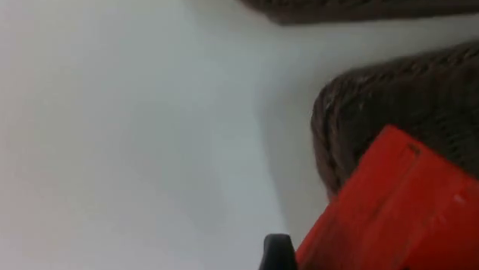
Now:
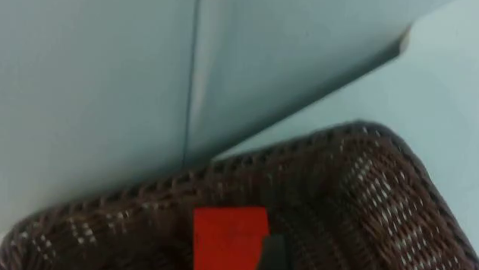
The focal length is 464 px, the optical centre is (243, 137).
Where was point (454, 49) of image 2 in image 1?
out of view
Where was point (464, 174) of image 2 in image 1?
out of view
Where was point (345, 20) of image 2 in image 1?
out of view
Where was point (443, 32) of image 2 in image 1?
out of view
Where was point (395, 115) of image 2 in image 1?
out of view
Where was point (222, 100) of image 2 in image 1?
out of view
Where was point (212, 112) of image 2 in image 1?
out of view
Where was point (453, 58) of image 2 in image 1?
out of view
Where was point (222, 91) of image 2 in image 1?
out of view
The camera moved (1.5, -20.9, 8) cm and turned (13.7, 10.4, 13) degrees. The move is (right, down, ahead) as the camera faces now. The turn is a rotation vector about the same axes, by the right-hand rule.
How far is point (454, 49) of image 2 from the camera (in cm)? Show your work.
In image 1: out of view, so can't triangulate
Depth ≈ 50.1 cm
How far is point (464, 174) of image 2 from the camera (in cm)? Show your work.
In image 1: out of view, so can't triangulate
Depth ≈ 42.9 cm
